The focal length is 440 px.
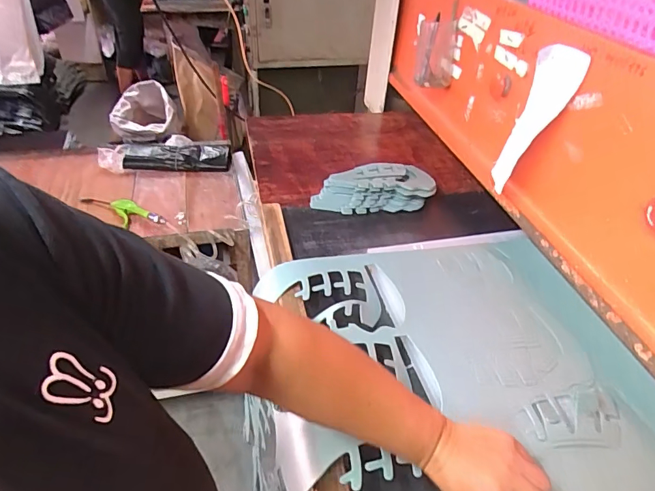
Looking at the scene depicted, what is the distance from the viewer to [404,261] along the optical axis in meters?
0.666

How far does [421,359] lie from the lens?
545 millimetres

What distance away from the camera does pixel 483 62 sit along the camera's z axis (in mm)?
761

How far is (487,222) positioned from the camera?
2.484ft

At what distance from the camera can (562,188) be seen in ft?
1.961

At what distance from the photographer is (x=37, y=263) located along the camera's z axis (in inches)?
8.23

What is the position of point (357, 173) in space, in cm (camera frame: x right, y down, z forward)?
(6.1, -14.3, 86.9)

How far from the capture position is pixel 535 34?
0.645 meters

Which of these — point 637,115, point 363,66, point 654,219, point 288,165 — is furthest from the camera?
point 363,66

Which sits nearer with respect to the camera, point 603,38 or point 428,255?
point 603,38

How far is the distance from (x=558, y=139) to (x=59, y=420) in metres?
0.629

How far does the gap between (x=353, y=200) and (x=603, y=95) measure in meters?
0.414

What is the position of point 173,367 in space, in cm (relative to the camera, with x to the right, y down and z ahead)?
(-10.6, 8.4, 30.0)

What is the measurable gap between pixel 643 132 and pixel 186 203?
107.6 centimetres

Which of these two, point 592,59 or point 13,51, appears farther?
point 13,51

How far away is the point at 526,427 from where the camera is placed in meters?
0.463

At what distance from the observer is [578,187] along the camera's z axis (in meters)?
0.573

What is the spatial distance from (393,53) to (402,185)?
538mm

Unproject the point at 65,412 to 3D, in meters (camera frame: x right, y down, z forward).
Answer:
(-0.118, 0.076, 0.198)

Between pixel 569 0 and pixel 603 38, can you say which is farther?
pixel 569 0

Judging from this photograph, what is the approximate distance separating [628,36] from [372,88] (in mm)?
767

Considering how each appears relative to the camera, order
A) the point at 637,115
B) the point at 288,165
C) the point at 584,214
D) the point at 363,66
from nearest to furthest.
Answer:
the point at 637,115 → the point at 584,214 → the point at 288,165 → the point at 363,66

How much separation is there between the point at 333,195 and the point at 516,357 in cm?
43.0
